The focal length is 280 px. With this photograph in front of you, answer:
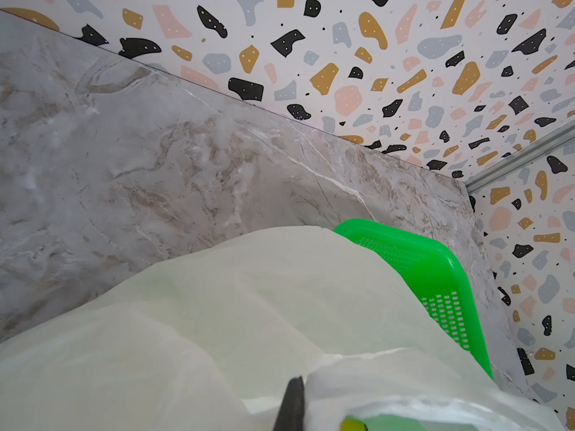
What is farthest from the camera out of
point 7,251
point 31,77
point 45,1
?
point 45,1

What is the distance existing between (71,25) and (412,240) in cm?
51.0

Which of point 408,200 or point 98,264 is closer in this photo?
point 98,264

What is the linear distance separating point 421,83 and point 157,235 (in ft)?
1.557

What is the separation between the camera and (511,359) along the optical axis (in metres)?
0.542

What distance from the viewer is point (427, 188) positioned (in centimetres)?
63.8

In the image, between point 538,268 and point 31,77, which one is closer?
point 31,77

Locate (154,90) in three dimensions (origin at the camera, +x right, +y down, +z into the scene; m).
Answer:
(-0.174, -0.152, 0.396)

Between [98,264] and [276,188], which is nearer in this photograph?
[98,264]

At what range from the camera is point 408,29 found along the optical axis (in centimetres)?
40.7

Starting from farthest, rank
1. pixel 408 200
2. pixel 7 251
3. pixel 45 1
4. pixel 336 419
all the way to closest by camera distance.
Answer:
pixel 408 200, pixel 45 1, pixel 7 251, pixel 336 419

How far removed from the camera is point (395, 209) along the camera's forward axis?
1.788ft

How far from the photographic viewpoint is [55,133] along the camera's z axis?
12.56 inches

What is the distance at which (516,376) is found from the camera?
52.7cm

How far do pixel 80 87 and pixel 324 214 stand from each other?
1.122ft

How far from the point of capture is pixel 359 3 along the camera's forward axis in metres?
0.376

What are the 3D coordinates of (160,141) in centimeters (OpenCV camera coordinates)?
(-15.7, -8.4, 37.0)

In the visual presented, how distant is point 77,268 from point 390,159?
0.562 m

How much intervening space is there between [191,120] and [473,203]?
769mm

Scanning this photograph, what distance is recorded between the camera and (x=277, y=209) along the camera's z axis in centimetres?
41.2

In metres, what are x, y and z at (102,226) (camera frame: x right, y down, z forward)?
(-0.189, 0.012, 0.302)

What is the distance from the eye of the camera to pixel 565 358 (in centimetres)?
54.9

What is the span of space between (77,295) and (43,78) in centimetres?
23.0
